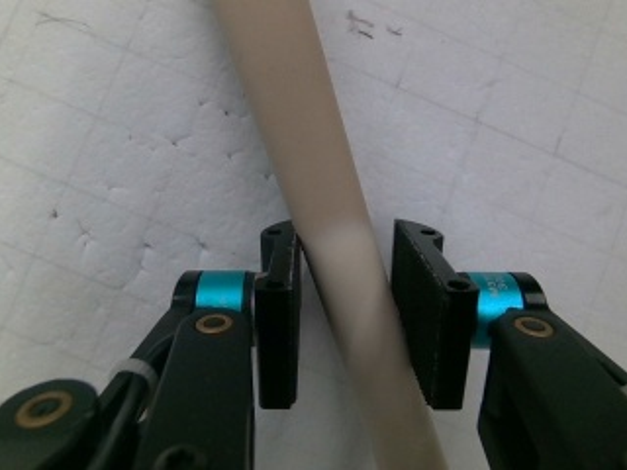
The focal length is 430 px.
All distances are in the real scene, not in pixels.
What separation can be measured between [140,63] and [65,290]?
62mm

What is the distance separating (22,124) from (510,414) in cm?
12.6

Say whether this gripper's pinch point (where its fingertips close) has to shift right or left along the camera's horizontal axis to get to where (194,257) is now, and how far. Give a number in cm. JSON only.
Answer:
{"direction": "left", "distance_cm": 3.9}

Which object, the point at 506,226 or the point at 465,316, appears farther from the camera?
the point at 506,226

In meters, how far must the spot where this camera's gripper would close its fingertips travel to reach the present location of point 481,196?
0.041

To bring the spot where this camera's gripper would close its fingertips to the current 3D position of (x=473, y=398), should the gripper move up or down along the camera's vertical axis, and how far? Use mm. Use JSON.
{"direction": "down", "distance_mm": 33}

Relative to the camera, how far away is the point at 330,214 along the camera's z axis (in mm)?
78

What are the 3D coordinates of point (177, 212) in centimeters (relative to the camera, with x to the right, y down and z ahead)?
(-3.5, -0.6, 10.9)

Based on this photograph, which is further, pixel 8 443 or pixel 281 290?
pixel 281 290

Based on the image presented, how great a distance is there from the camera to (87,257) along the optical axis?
107 mm

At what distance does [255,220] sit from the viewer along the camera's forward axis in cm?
11.1

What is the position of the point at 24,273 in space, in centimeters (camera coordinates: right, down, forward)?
(-7.3, 1.0, 10.5)

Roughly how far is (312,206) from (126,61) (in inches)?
2.78

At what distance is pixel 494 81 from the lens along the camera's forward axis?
4.63 inches

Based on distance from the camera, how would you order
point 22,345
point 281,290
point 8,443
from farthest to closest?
point 22,345
point 281,290
point 8,443

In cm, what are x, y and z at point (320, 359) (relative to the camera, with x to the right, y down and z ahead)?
(0.2, 3.2, 11.0)

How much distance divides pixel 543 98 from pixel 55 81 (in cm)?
13.2

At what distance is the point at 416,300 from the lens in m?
0.077

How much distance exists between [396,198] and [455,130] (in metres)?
0.025

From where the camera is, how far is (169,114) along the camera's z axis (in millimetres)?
110

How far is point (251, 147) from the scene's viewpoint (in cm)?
11.1

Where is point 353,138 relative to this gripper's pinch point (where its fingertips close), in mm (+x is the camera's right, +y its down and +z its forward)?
(3, -32, 1)

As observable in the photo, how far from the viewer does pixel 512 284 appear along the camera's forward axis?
0.072m

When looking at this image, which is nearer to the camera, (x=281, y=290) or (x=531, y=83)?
(x=281, y=290)

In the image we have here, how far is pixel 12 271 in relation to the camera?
10.5cm

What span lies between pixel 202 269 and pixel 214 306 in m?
0.038

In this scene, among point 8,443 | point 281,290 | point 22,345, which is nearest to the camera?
point 8,443
